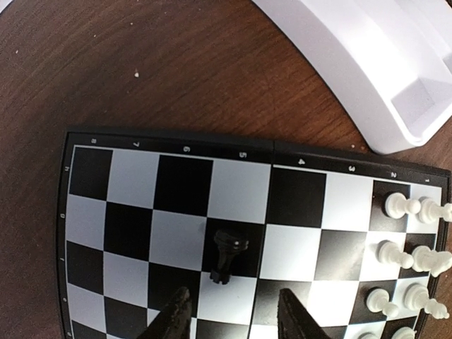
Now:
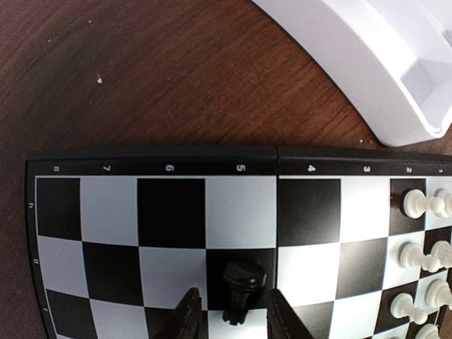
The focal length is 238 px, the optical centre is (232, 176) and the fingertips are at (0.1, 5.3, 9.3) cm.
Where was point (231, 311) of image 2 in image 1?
[218, 272]
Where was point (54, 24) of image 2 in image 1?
[100, 22]
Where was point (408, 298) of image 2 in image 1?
[384, 293]
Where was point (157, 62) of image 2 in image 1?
[186, 64]
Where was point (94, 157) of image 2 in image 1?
[127, 134]
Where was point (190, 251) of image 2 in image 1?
[194, 217]
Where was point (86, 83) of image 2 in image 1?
[125, 76]
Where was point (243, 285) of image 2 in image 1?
[229, 246]
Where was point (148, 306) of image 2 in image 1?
[152, 262]
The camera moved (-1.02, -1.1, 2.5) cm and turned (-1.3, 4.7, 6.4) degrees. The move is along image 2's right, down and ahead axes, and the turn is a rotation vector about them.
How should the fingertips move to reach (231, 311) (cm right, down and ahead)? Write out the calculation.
Same point in image 1: (218, 272)
Lens distortion: too large to triangulate
Estimated depth ≈ 9.6 cm
Right of the camera ≈ 0.0 cm
Down from the camera ≈ 6.1 cm
Offset = (right, down, depth) − fingertips = (0.0, 6.1, 9.6) − (0.1, 5.3, 9.3) = (-0.1, 0.8, 0.3) cm
If I closed now, would that point be between the fingertips? yes
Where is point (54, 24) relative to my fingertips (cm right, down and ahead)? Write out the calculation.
Same point in image 1: (100, 22)
Lens distortion: too large to triangulate
Estimated depth ≈ 12.0 cm
Right of the camera ≈ -13.5 cm
Down from the camera ≈ -11.5 cm
Offset = (right, down, depth) − fingertips = (-13.5, -11.5, 12.0) − (0.1, 5.3, 9.3) = (-13.6, -16.8, 2.7) cm
If I closed now, would that point be between the fingertips? no
